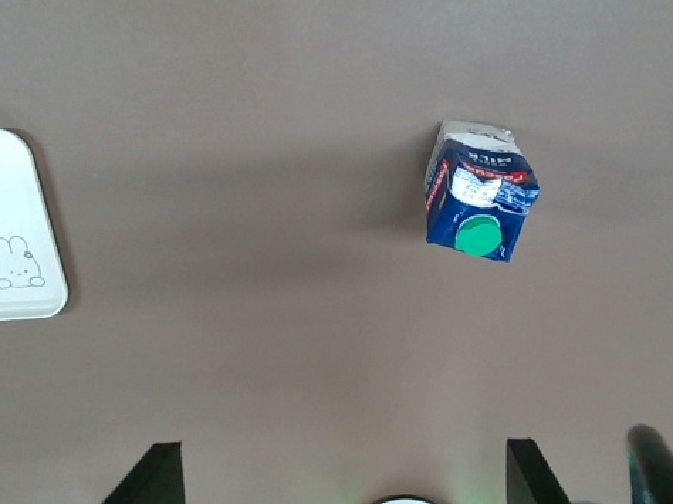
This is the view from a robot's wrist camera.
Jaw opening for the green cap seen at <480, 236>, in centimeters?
3.4 cm
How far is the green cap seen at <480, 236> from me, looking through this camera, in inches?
16.0 in
